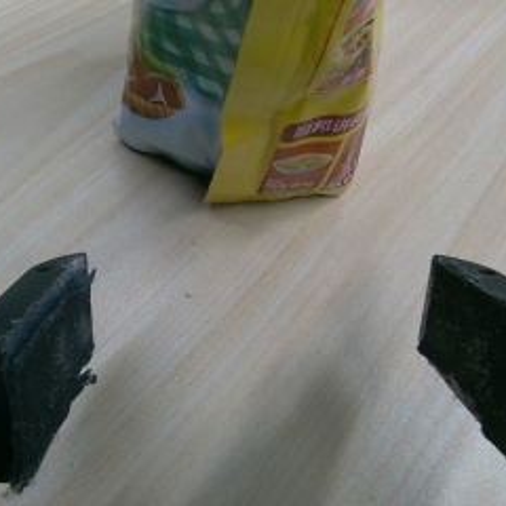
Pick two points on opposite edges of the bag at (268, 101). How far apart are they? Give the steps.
Physical span: about 6.6 cm
Opposite edges: (123, 101), (367, 101)
Apparent span = 367 - 123 = 244 px
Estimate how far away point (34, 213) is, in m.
0.14
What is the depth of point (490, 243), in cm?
14.5
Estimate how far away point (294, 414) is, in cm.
11.4
